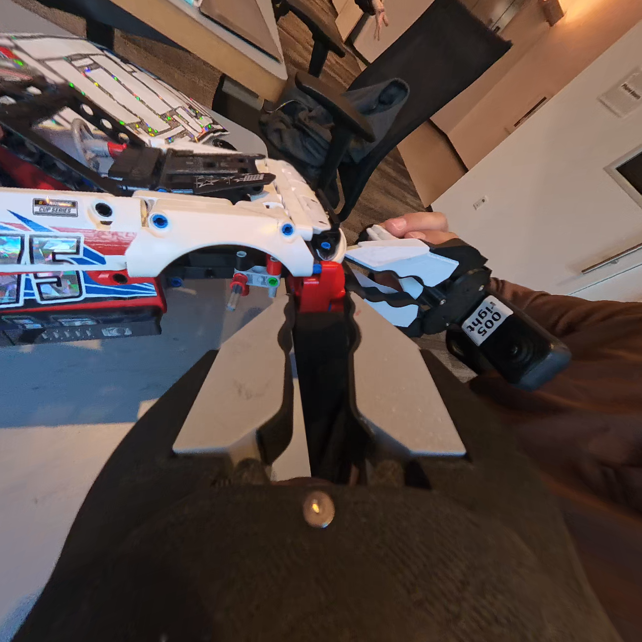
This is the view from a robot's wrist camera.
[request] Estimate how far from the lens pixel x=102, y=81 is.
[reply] About 28.8 cm.
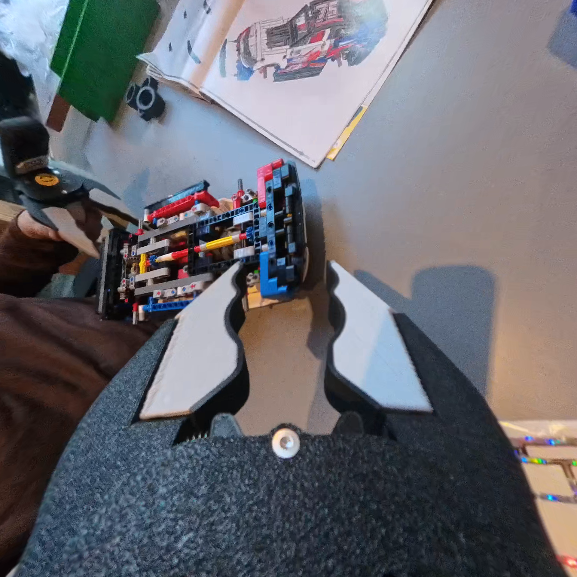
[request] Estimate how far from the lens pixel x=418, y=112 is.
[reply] About 19.6 cm.
